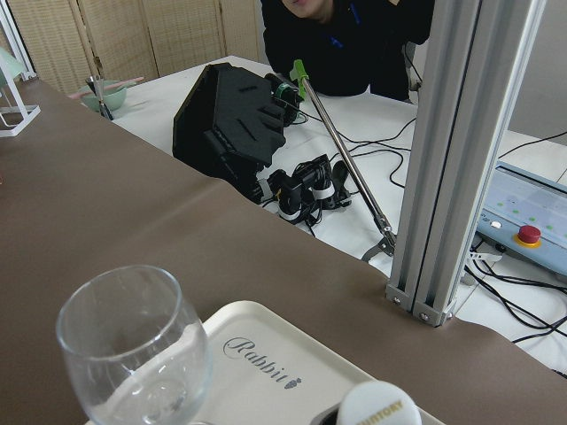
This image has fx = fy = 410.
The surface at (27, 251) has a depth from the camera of 55 centimetres.
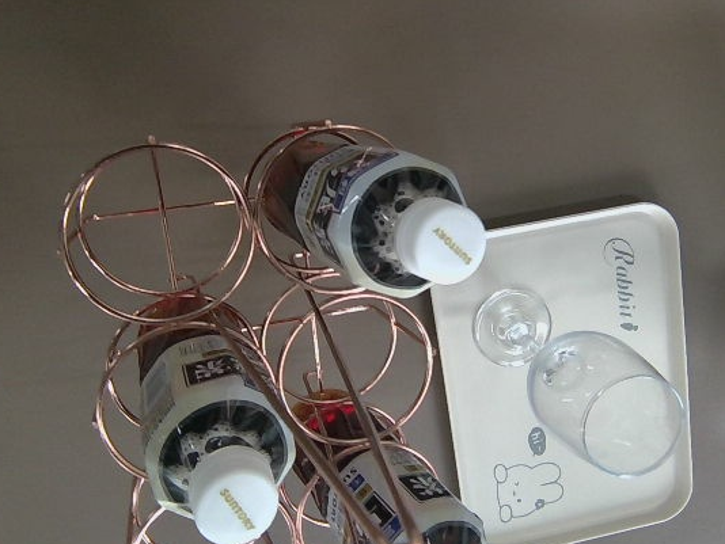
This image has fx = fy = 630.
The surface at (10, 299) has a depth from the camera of 49 centimetres.
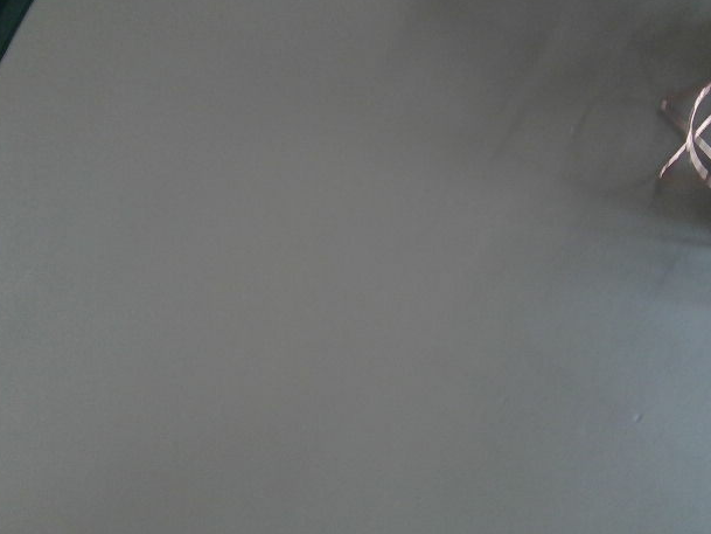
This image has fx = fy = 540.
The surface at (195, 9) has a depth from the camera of 39 centimetres.
